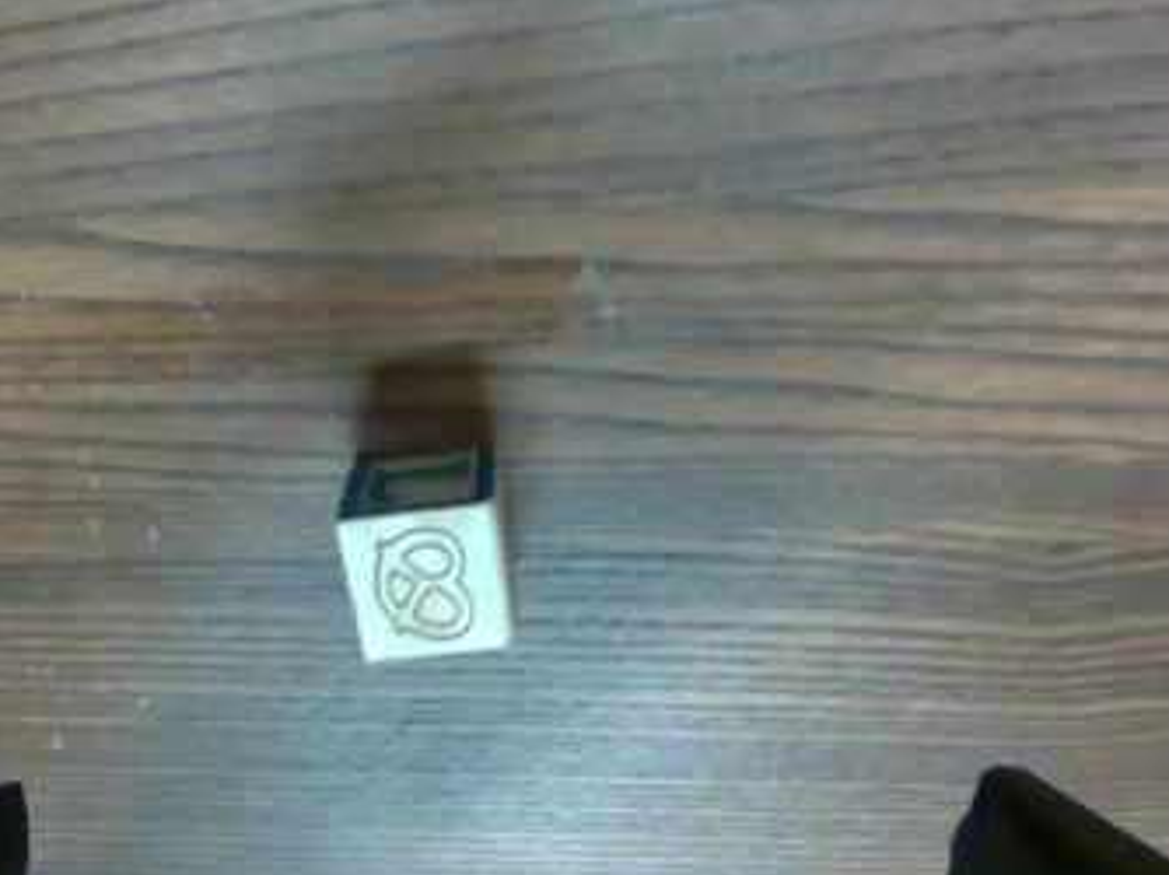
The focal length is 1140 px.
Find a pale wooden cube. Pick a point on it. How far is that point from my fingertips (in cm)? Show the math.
Where the fingertips would meet: at (433, 832), depth ≈ 9.5 cm
Pale wooden cube: at (421, 502), depth ≈ 20.9 cm
Forward = object depth - fingertip depth = 20.9 - 9.5 = 11.4 cm
Right of the fingertips ≈ -0.3 cm
Down from the fingertips ≈ -2.0 cm
Distance = √(forward² + right² + down²) = √(11.4² + (-0.3)² + (-2.0)²) = 11.6 cm
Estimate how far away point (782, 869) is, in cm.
26.6
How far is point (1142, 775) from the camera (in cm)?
25.1
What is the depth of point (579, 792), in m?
0.261
